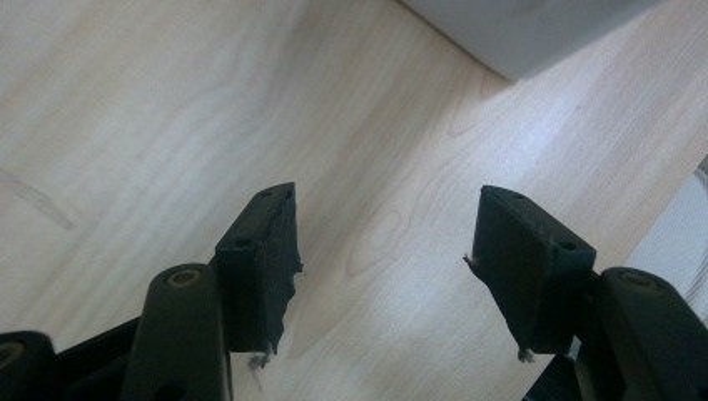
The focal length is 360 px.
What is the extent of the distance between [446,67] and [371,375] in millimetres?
183

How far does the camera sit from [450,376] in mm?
209

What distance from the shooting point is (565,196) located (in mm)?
210

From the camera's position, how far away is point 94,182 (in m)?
0.206

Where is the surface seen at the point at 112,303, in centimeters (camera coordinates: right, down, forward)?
(-13.8, 5.9, 20.6)

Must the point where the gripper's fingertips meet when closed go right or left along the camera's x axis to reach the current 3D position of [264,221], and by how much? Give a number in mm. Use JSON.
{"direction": "left", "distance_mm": 31}

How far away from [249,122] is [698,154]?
26.4 centimetres

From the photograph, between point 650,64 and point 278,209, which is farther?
point 650,64

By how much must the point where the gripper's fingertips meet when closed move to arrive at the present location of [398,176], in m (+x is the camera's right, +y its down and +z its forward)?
(0.016, -0.020, 0.096)

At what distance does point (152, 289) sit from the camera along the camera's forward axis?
0.215ft

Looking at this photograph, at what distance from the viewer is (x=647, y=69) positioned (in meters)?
0.210

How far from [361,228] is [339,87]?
0.082 meters

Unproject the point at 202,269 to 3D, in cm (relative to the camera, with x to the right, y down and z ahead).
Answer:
(-3.0, 1.4, 7.1)

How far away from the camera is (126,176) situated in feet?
0.676

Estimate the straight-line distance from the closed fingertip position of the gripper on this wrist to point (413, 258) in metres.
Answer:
0.102

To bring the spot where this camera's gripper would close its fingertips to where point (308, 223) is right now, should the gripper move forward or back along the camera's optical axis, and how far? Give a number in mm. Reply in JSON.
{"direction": "forward", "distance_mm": 95}

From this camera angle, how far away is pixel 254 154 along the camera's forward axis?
20.7 cm

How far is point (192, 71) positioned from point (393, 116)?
4.65 inches

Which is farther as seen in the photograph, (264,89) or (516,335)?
(264,89)

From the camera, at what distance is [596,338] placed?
6.8 centimetres

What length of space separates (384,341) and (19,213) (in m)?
0.222

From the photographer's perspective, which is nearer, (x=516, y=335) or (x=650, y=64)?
(x=516, y=335)

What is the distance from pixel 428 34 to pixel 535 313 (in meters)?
0.178

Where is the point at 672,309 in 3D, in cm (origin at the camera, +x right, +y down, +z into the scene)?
(5.3, 1.8, 6.0)

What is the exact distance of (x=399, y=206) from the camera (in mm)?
208
